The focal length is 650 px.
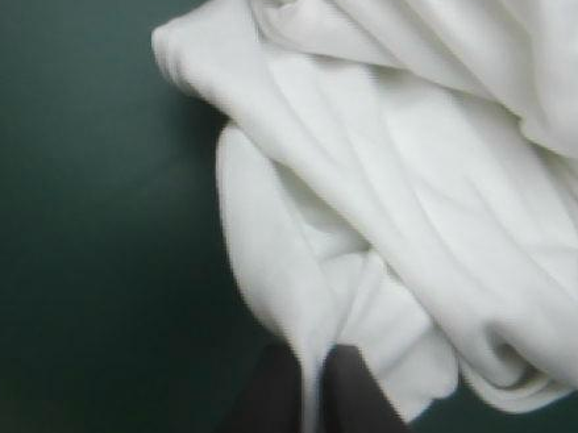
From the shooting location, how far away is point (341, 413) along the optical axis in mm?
90

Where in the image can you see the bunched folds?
(486, 200)

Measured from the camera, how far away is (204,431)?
0.236 metres

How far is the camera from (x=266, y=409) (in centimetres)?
9.1

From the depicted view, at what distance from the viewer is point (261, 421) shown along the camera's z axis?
8.8cm

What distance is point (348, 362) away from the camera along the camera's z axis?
0.106m
